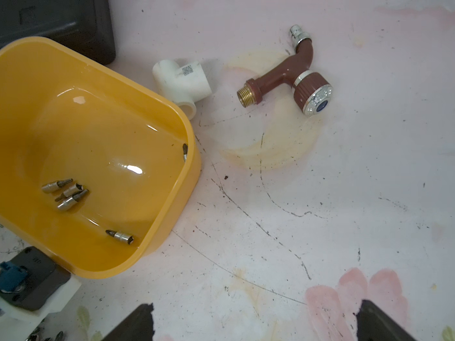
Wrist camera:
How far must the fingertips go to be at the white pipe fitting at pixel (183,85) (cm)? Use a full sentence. The white pipe fitting at pixel (183,85) sits 23.1 cm from the gripper's fingertips.
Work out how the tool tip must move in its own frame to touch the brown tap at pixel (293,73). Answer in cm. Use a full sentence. Measured from the fingertips in the gripper's own frame, the brown tap at pixel (293,73) lies 4.4 cm right, 8.7 cm up and 21.4 cm forward.
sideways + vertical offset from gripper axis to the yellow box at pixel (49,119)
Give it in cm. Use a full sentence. The alignment correction needed for the yellow box at pixel (49,119) in the gripper frame is 26.3 cm left and 3.9 cm up.
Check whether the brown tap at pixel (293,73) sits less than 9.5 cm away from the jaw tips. No
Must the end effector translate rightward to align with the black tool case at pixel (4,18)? No
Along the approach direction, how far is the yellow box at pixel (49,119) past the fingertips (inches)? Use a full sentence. The yellow box at pixel (49,119) lies ahead of the gripper tips, along the gripper axis, by 8.8 in.
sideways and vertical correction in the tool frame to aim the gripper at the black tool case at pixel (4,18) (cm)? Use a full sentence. Aligning the claw with the black tool case at pixel (4,18) in the gripper's own frame takes 27.3 cm left and 13.8 cm up.
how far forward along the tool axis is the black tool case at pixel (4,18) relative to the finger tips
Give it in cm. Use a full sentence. In the gripper's forward direction, the gap from the tips to the black tool case at pixel (4,18) measures 22.4 cm.
